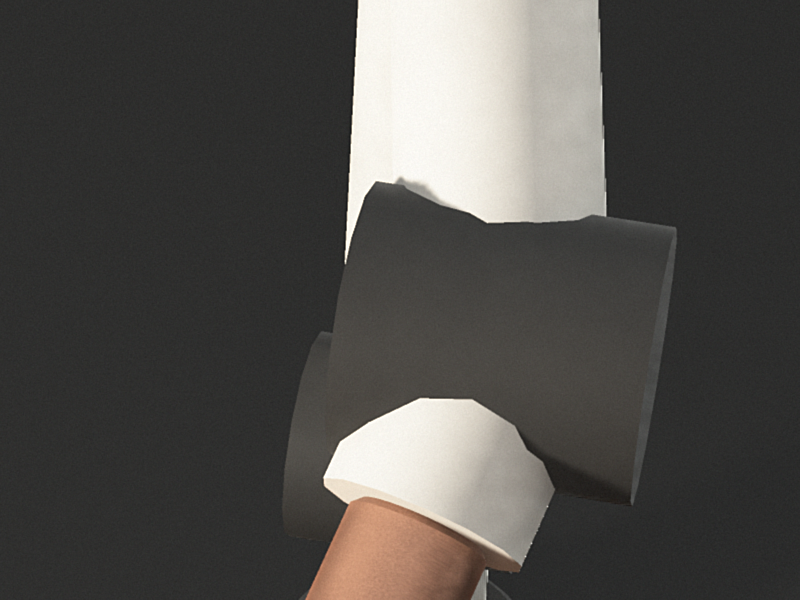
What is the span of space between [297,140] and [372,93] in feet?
1.88

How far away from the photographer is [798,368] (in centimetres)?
169.9

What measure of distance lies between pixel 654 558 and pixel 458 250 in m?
0.62

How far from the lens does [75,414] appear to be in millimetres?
1658

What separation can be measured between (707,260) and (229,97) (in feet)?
1.05

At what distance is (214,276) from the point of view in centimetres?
174.1

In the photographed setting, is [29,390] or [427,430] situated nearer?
[427,430]

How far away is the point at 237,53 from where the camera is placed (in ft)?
6.20

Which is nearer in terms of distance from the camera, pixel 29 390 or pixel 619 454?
pixel 619 454

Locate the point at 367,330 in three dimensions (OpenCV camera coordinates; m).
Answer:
(-0.011, 0.010, 1.000)

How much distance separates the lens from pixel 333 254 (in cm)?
175.8

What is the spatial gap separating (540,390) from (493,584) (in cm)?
55.2

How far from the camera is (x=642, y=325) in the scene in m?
0.99

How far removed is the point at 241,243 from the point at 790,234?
32.6 cm

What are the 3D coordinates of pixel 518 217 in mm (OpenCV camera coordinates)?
(40, -28, 1018)

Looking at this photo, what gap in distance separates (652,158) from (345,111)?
0.629ft

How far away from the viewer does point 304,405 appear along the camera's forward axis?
1.36 m

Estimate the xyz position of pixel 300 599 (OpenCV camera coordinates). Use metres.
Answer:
(-0.051, 0.152, 1.522)

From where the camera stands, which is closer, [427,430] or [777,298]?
[427,430]

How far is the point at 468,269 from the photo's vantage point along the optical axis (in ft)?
3.29

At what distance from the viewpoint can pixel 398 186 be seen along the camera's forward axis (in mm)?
1041
